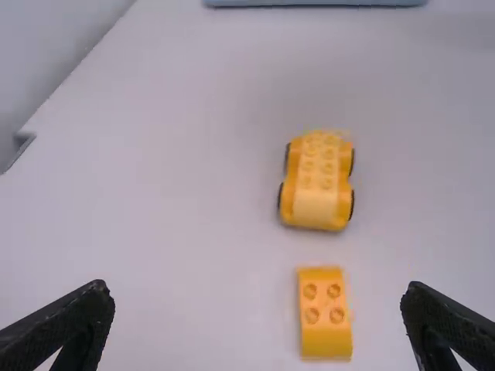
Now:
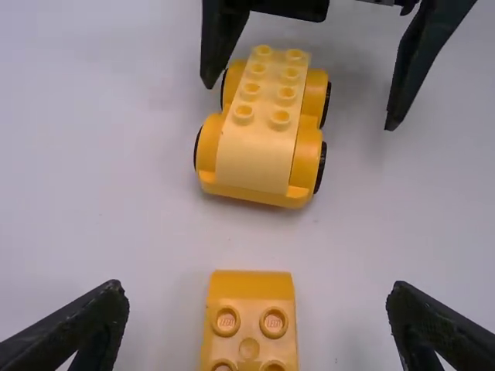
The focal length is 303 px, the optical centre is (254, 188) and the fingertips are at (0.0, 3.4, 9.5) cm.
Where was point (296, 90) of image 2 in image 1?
[334, 163]
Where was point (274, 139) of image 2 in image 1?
[325, 194]
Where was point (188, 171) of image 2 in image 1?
[272, 210]
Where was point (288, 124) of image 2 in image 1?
[332, 185]
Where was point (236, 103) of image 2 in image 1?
[300, 175]
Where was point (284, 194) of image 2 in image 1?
[332, 223]
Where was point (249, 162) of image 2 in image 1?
[312, 208]
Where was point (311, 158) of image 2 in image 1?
[346, 201]
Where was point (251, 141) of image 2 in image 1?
[312, 197]
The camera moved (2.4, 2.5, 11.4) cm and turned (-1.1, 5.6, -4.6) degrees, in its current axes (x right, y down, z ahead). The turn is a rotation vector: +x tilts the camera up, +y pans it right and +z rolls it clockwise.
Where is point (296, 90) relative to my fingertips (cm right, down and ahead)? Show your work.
Same point in image 1: (334, 163)
Lens distortion: small
With the camera's turn undone = (334, 163) rotated by (1.1, -5.6, 4.6) degrees = (305, 163)
Parallax in y = 163 - 90 = 73 px
Pixels from centre = 163 - 188 = -25 px
Depth = (focal length * move down - pixels from centre * move ahead) / parallax = (303 * 2.5 - (-25) * 11.4) / 73 = (757.5 - (-285)) / 73 = 1042.5 / 73 = 14.3 cm
Right of the camera = (x - centre x) * depth / focal length = (296 - 254) * 14.3 / 303 = 2.0 cm
Down from the camera = (y - centre y) * depth / focal length = (90 - 188) * 14.3 / 303 = -4.6 cm
From the fingertips = (right, down, depth) - fingertips = (2.0, -4.6, 14.3) - (0.0, 3.4, 9.5) = (2.0, -8.0, 4.8) cm
Between the fingers? no
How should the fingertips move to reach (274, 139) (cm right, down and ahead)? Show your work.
Same point in image 1: (325, 194)
Lens distortion: small
With the camera's turn undone = (325, 194) rotated by (1.1, -5.6, 4.6) degrees = (294, 193)
Parallax in y = 193 - 139 = 54 px
Pixels from centre = 193 - 188 = 5 px
Depth = (focal length * move down - pixels from centre * move ahead) / parallax = (303 * 2.5 - 5 * 11.4) / 54 = (757.5 - 57) / 54 = 700.5 / 54 = 13.0 cm
Right of the camera = (x - centre x) * depth / focal length = (274 - 254) * 13.0 / 303 = 0.9 cm
Down from the camera = (y - centre y) * depth / focal length = (139 - 188) * 13.0 / 303 = -2.1 cm
From the fingertips = (right, down, depth) - fingertips = (0.9, -2.1, 13.0) - (0.0, 3.4, 9.5) = (0.9, -5.5, 3.5) cm
Between the fingers? no
